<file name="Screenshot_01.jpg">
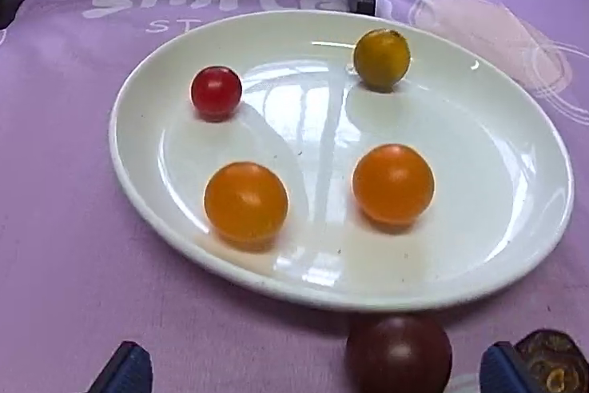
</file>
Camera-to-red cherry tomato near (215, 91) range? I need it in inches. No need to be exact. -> approx. 11 inches
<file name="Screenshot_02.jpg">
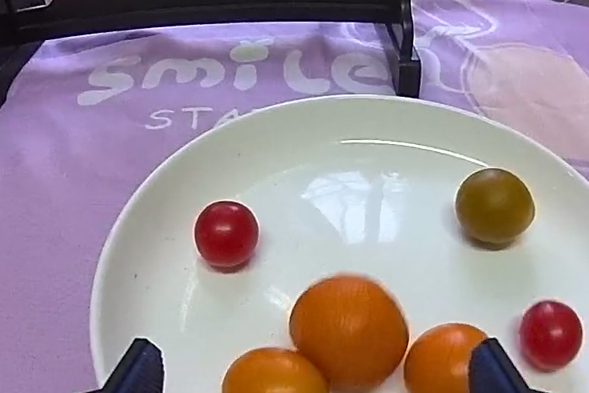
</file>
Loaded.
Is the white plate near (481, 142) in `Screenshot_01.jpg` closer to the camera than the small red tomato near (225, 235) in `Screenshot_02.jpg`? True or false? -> false
